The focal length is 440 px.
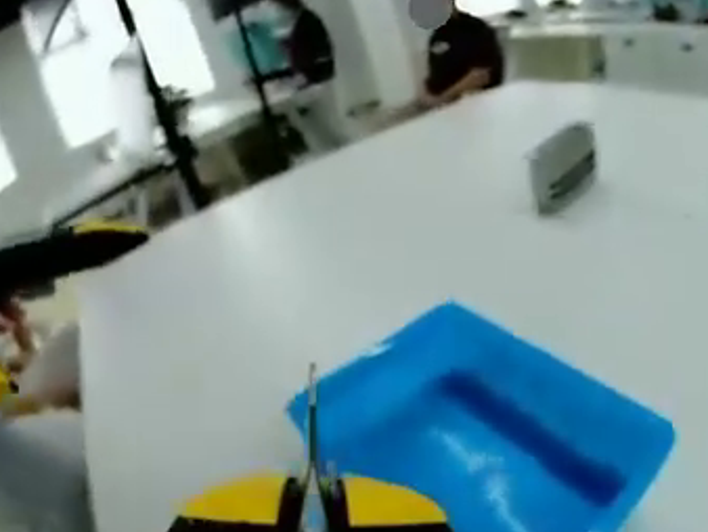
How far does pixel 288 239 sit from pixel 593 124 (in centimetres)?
55.6

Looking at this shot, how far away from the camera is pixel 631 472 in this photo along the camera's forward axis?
17.0cm

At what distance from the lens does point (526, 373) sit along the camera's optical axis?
23.0 cm

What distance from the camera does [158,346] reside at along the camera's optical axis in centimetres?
41.4

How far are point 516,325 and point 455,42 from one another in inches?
76.47

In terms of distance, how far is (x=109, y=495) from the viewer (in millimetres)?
254

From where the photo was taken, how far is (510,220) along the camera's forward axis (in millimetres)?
458

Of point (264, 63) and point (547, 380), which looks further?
point (264, 63)

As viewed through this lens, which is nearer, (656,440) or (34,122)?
(656,440)

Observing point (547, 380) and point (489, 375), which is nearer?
point (547, 380)

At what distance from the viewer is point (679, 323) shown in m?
0.263

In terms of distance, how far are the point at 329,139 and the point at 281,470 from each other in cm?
222.9

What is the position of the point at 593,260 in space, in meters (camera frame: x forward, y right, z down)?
(0.358, 0.216, -0.004)

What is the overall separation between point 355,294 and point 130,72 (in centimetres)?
69.4

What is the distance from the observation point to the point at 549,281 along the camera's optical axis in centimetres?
35.3

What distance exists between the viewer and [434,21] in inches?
74.47

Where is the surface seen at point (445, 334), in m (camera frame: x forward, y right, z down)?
(0.277, 0.058, 0.043)
